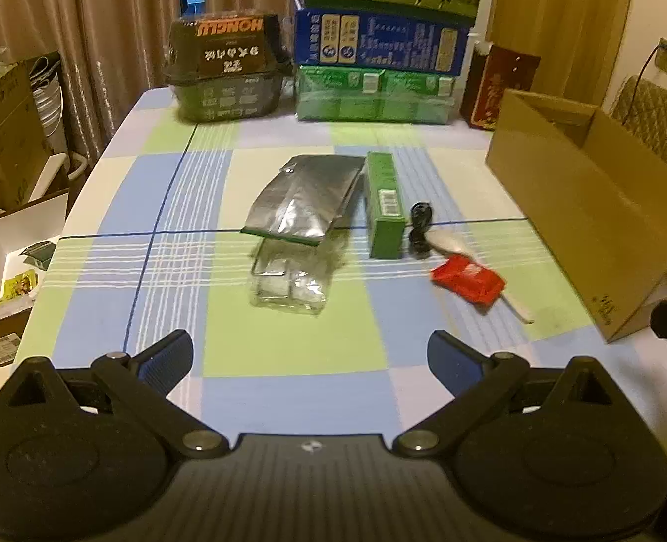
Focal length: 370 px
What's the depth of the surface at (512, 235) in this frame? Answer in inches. The surface at (512, 235) sits about 16.6 in away.
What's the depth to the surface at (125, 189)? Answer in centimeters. The camera is 41.5 cm from the surface at (125, 189).
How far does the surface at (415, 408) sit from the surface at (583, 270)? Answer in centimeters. Somewhere around 25.0 cm.
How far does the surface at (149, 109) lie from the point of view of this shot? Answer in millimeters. Approximately 573 mm.
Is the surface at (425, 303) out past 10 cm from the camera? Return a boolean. True
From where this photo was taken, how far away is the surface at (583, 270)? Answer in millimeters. Its depth is about 344 mm.
